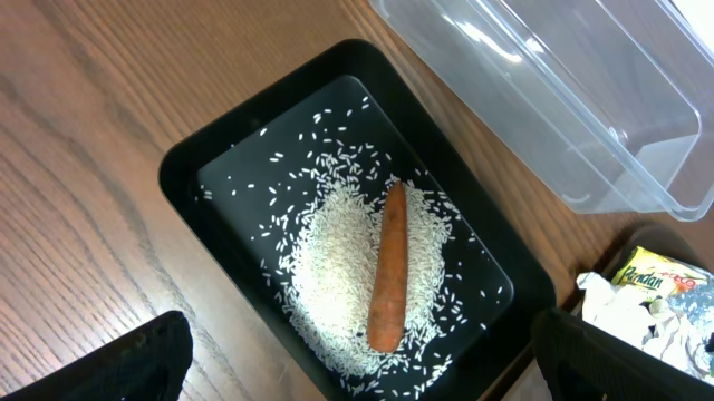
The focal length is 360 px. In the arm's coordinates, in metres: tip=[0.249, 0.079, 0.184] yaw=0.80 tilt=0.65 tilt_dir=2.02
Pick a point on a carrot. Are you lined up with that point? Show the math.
Carrot: at (387, 306)
Where the gripper would land, going straight down: (294, 279)
Error right in the image ≈ 0.065 m
Error up in the image ≈ -0.018 m
Image right, in the arm's axes = (cos(yaw), sin(yaw)) = (cos(0.80), sin(0.80)) = (0.697, 0.717)
Image up, in the arm's axes = (-sin(yaw), cos(yaw)) = (-0.717, 0.697)
Move = error right · image right + error up · image up = 0.065 · (0.697, 0.717) + (-0.018) · (-0.717, 0.697) = (0.058, 0.034) m
Goal = tip + move = (0.249, 0.079) + (0.058, 0.034) = (0.307, 0.113) m
Distance to move = √(0.058² + 0.034²) = 0.067 m
Lined up (within 0.02 m)? 0.067 ≥ 0.02, so no
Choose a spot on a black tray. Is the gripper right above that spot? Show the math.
Black tray: at (350, 74)
Where the gripper would land, going straight down: (294, 279)
Error right in the image ≈ 0.039 m
Error up in the image ≈ 0.170 m
Image right, in the arm's axes = (cos(yaw), sin(yaw)) = (cos(0.80), sin(0.80)) = (0.697, 0.717)
Image up, in the arm's axes = (-sin(yaw), cos(yaw)) = (-0.717, 0.697)
Move = error right · image right + error up · image up = 0.039 · (0.697, 0.717) + 0.170 · (-0.717, 0.697) = (-0.095, 0.146) m
Goal = tip + move = (0.249, 0.079) + (-0.095, 0.146) = (0.154, 0.225) m
Distance to move = √((-0.095)² + 0.146²) = 0.174 m
Lined up (within 0.02 m)? 0.174 ≥ 0.02, so no
